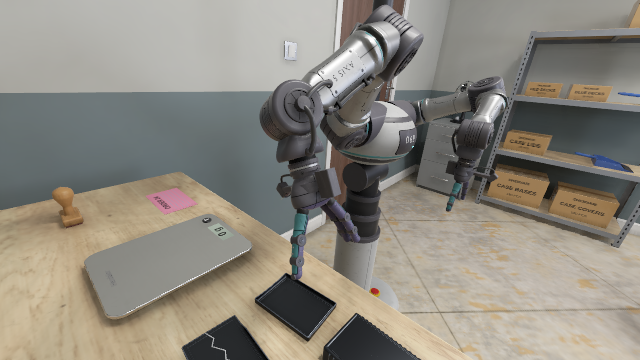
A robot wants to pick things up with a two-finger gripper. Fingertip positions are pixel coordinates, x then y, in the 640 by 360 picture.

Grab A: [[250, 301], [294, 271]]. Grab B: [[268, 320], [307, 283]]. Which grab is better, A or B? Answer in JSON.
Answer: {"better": "B", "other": "slips"}

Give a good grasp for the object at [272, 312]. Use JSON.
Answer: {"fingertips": [[272, 325], [312, 285]]}

